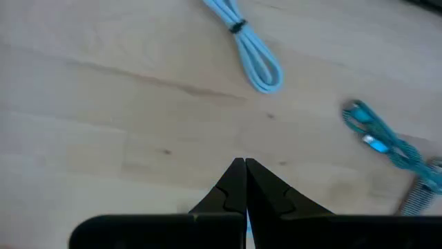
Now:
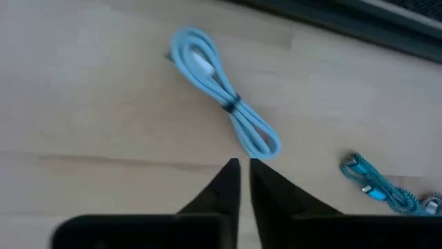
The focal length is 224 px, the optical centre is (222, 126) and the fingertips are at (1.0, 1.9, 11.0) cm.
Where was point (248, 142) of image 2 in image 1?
[253, 70]
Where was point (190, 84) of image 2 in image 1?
[200, 0]
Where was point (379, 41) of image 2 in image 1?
out of view
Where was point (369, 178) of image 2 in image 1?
[372, 128]
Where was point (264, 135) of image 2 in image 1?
[268, 63]
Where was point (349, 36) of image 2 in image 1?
out of view
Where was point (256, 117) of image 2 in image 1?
[261, 44]
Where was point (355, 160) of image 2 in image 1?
[357, 106]
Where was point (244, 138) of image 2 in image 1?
[248, 64]
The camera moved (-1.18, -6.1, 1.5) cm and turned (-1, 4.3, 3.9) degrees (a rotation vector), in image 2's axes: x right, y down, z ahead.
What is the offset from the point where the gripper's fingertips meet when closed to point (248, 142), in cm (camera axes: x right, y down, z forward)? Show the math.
In image 1: (253, 70)
Lens distortion: small
With the camera's turn undone = (253, 70) rotated by (1, -4.3, -3.9) degrees = (232, 65)
Parallax in y = 65 - 142 = -77 px
Pixels from centre = 65 - 126 = -61 px
Depth = (focal length × move down - pixels from centre × move ahead) / parallax = (224 × (-6.1) - (-61) × 1.5) / (-77) = (-1366.4 - (-91.5)) / (-77) = -1274.9 / (-77) = 16.6 cm
Right of the camera = (x - centre x) × depth / focal length = (248 - 222) × 16.6 / 224 = 1.9 cm
Down from the camera = (y - centre y) × depth / focal length = (142 - 126) × 16.6 / 224 = 1.2 cm
From the fingertips = (right, down, depth) - fingertips = (1.9, 1.2, 16.6) - (1.0, 1.9, 11.0) = (0.9, -0.7, 5.6) cm
Between the fingers? no
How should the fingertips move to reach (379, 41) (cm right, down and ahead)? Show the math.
In image 1: out of view, so can't triangulate
Depth ≈ 16.3 cm
Right of the camera = (x - centre x) × depth / focal length = (379 - 222) × 16.3 / 224 = 11.4 cm
Down from the camera = (y - centre y) × depth / focal length = (41 - 126) × 16.3 / 224 = -6.2 cm
From the fingertips = (right, down, depth) - fingertips = (11.4, -6.2, 16.3) - (1.0, 1.9, 11.0) = (10.4, -8.1, 5.3) cm
Between the fingers? no
